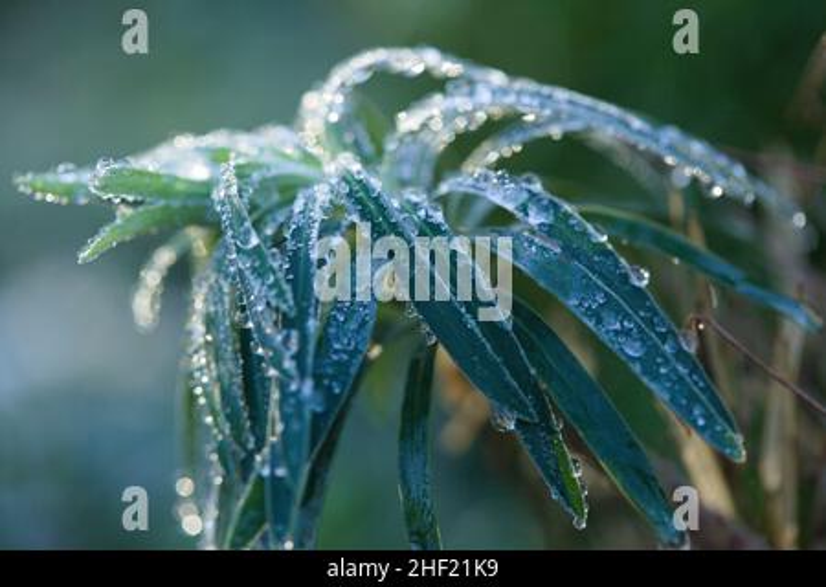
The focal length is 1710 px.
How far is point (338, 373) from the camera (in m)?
0.272
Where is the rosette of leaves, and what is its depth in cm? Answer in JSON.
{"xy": [408, 197], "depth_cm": 30.1}
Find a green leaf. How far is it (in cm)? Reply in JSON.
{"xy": [606, 301], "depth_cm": 28.6}
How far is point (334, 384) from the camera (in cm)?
27.1
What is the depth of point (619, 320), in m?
0.285
